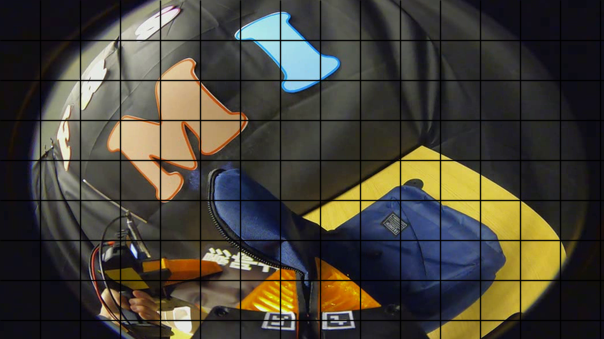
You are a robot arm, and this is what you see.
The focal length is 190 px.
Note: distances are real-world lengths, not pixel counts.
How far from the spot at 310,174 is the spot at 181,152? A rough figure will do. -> 0.35 m
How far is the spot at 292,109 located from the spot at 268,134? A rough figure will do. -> 0.09 m
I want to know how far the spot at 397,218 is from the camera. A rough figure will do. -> 0.30 m
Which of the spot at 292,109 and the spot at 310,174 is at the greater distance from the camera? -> the spot at 310,174
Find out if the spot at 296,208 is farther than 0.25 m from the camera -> yep
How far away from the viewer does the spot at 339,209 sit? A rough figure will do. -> 0.48 m
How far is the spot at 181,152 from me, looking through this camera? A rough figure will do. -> 0.40 m
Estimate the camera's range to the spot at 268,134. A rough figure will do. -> 0.43 m
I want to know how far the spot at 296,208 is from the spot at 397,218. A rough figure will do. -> 0.30 m
